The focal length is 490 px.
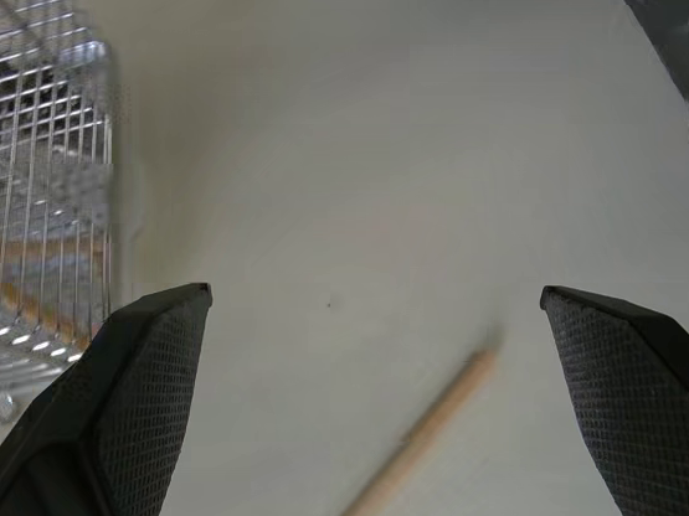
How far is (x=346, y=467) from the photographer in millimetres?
195

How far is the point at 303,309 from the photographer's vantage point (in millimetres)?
223

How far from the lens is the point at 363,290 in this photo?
223mm

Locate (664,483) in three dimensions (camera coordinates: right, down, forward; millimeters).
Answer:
(43, 31, 67)

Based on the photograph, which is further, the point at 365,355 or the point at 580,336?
the point at 365,355

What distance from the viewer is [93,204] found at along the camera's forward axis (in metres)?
0.258

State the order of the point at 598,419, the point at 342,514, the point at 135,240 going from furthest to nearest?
the point at 135,240 → the point at 342,514 → the point at 598,419

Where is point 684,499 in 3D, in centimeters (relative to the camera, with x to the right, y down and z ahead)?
(4.4, 3.1, 6.3)

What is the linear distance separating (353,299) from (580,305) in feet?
0.459

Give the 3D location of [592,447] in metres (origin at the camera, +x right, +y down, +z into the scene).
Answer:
(0.043, 0.033, 0.086)

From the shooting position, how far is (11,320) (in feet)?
0.541

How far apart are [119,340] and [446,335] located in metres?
0.161

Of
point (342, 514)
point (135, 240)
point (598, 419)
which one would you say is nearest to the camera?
point (598, 419)

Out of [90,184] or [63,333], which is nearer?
[63,333]

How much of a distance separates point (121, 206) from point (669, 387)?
257 mm

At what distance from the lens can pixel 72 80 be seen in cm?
27.6

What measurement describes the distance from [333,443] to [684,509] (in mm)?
150

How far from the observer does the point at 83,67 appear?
0.288 meters

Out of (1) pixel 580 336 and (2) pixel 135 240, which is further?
(2) pixel 135 240

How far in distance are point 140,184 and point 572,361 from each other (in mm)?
237

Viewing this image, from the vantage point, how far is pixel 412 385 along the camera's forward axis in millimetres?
203

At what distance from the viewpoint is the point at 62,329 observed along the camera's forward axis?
18.9 centimetres

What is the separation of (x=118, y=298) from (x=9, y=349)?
0.074 metres
